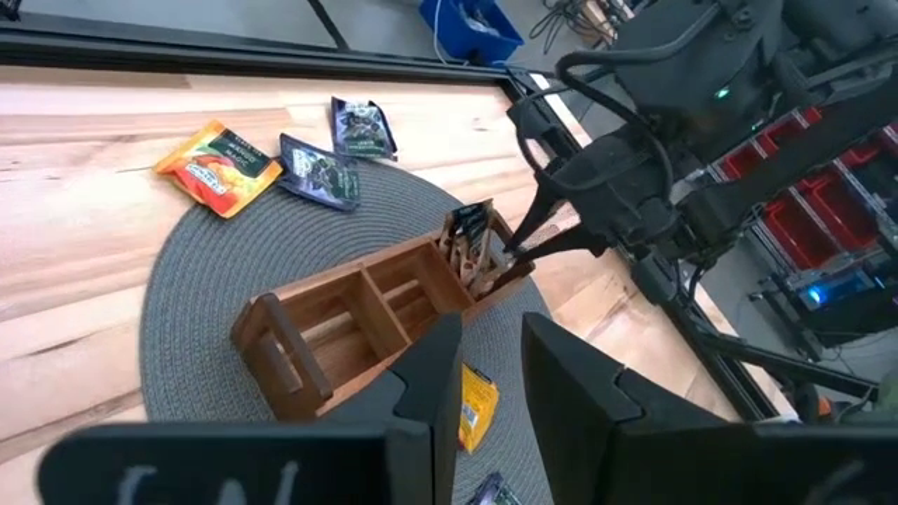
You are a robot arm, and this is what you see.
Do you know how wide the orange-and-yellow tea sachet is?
6 cm
